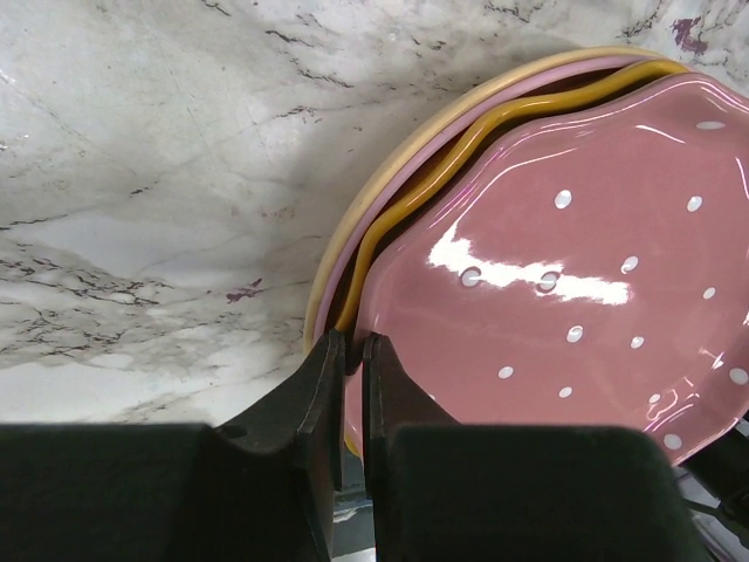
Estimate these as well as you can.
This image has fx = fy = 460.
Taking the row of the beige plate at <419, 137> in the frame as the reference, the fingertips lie below it.
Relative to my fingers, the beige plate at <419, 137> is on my right.
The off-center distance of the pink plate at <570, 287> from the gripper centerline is 0.078 meters to the right.
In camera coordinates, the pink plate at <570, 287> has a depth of 0.169 meters.
